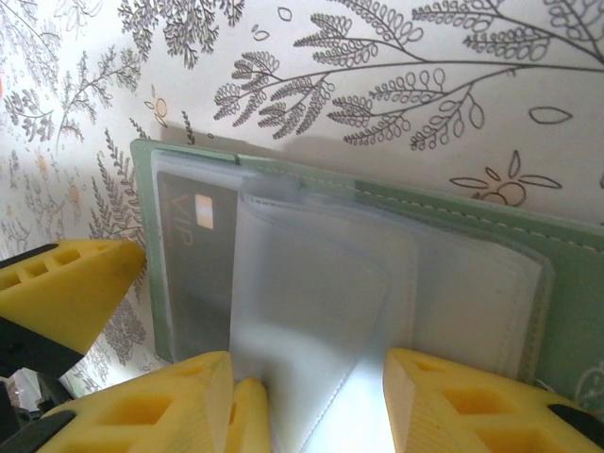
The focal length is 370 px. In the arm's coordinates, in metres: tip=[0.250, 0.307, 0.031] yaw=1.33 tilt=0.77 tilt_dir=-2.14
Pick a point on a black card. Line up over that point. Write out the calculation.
Black card: pixel (198, 209)
Going straight down, the gripper lands at: (331, 352)
Offset right in the picture ~ -0.054 m
Offset up in the picture ~ 0.034 m
Picture right, in the arm's axes = (cos(yaw), sin(yaw)) = (cos(1.33), sin(1.33)) = (0.238, 0.971)
Picture up, in the arm's axes = (-sin(yaw), cos(yaw)) = (-0.971, 0.238)
Move = offset right * picture right + offset up * picture up = -0.054 * (0.238, 0.971) + 0.034 * (-0.971, 0.238) = (-0.046, -0.044) m
Goal = tip + move = (0.250, 0.307) + (-0.046, -0.044) = (0.204, 0.263) m
Length of the move = sqrt((-0.046)**2 + (-0.044)**2) = 0.064 m
Lined up to begin with (within 0.02 m)? 0.064 >= 0.02, so no
